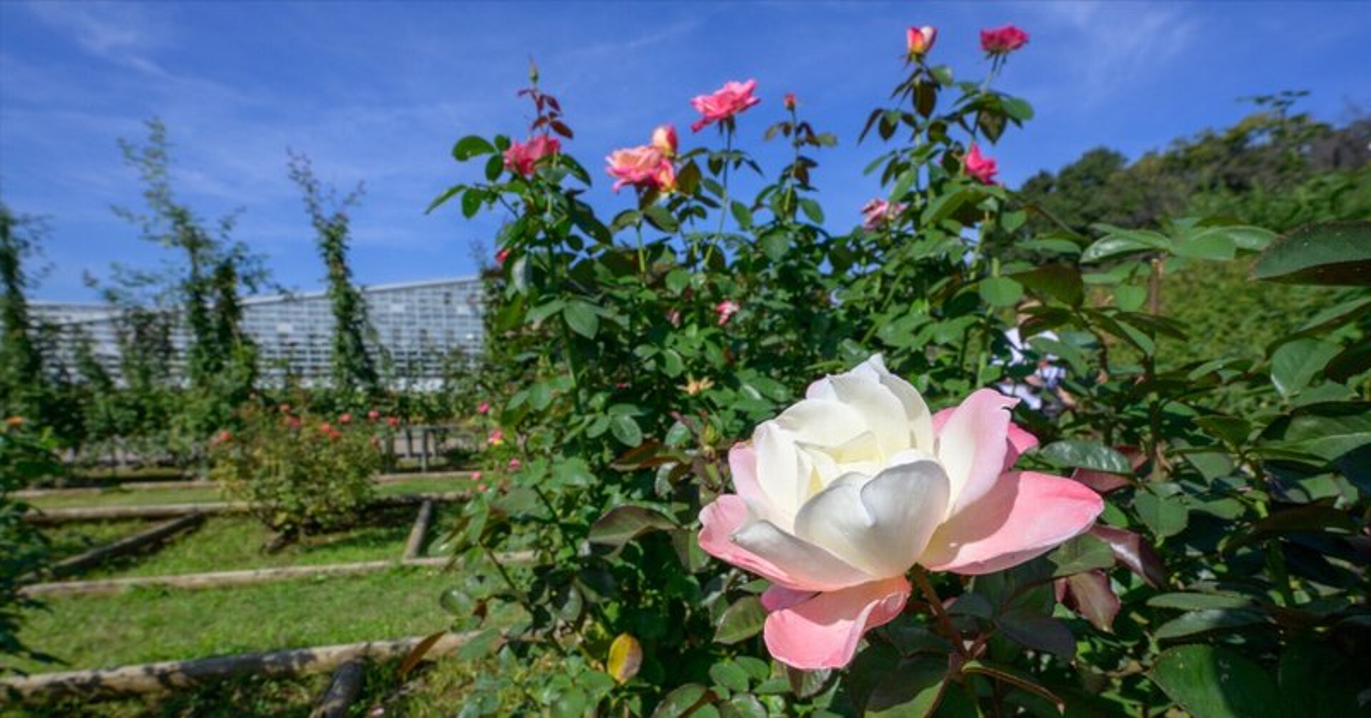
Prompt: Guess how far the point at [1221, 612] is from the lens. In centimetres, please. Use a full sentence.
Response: In this image, the depth of the point at [1221, 612] is roughly 26.7 centimetres.

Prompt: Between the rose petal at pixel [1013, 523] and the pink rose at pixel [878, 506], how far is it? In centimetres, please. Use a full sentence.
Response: The pink rose at pixel [878, 506] and the rose petal at pixel [1013, 523] are 4.4 centimetres apart.

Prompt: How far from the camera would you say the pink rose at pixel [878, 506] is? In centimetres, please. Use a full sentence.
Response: Looking through the camera, the pink rose at pixel [878, 506] is about 22.3 centimetres away.

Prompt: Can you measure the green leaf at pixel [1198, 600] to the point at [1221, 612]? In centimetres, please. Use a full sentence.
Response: The distance from the green leaf at pixel [1198, 600] to the point at [1221, 612] is 0.7 centimetres.

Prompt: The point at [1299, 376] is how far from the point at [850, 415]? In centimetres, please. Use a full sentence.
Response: In the real scene, the point at [850, 415] and the point at [1299, 376] are separated by 19.0 centimetres, point to point.

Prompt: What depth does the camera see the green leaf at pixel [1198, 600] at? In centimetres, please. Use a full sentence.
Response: The depth of the green leaf at pixel [1198, 600] is 26.9 centimetres.

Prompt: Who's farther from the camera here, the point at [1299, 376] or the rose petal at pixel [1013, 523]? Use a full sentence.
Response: For the point at [1299, 376] versus the rose petal at pixel [1013, 523], the deeper object is the point at [1299, 376].

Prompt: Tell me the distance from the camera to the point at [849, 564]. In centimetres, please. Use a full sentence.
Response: Along the camera's viewing axis, the point at [849, 564] is 22.8 centimetres out.

